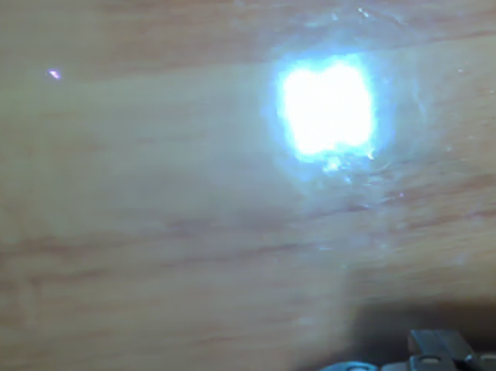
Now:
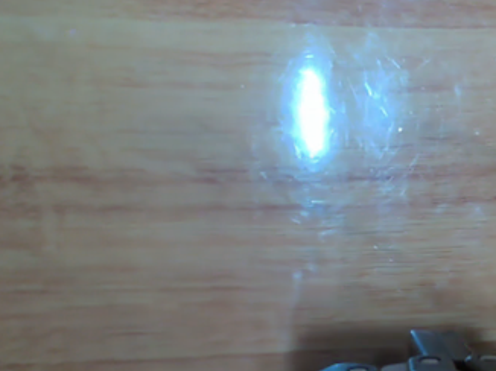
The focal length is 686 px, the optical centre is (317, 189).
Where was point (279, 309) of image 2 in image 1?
[268, 356]
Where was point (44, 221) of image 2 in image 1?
[22, 295]
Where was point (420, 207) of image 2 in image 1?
[399, 233]
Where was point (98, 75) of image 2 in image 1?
[56, 141]
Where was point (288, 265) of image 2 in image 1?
[271, 310]
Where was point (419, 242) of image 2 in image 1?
[402, 269]
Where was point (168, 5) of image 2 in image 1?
[117, 61]
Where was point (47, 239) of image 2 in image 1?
[27, 313]
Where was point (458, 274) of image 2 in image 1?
[448, 297]
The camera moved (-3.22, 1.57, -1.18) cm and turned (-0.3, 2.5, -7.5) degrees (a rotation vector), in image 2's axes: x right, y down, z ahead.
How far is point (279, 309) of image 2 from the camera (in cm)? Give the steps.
In image 1: (268, 356)
Lens distortion: small
Without the rotation = (268, 356) rotated by (0.3, -2.5, 7.5) degrees = (217, 343)
Parallax in x = 217 - 279 = -62 px
Pixels from centre = 217 - 317 = -100 px
Depth = (focal length * move right - pixels from centre * move ahead) / parallax = (686 * (-3.22) - (-100) * (-1.18)) / (-62) = (-2208.92 - 118) / (-62) = -2326.92 / (-62) = 37.5 cm
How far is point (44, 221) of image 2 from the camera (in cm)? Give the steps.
In image 1: (22, 295)
Lens distortion: small
Without the rotation = (22, 295) rotated by (0.3, -2.5, 7.5) degrees = (-25, 251)
Parallax in x = -25 - 44 = -69 px
Pixels from centre = -25 - 317 = -342 px
Depth = (focal length * move right - pixels from centre * move ahead) / parallax = (686 * (-3.22) - (-342) * (-1.18)) / (-69) = (-2208.92 - 403.56) / (-69) = -2612.48 / (-69) = 37.9 cm
